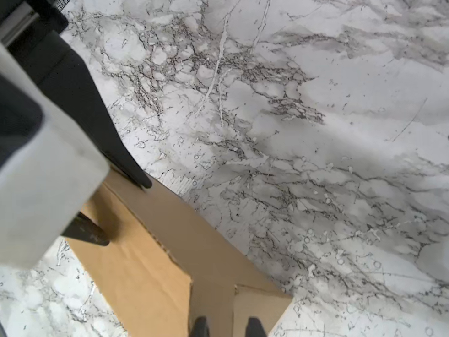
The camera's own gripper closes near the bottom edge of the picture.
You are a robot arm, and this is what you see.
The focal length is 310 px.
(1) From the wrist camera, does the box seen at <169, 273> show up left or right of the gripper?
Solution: Left.
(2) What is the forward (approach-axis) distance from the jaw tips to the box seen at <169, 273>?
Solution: 1.6 inches.
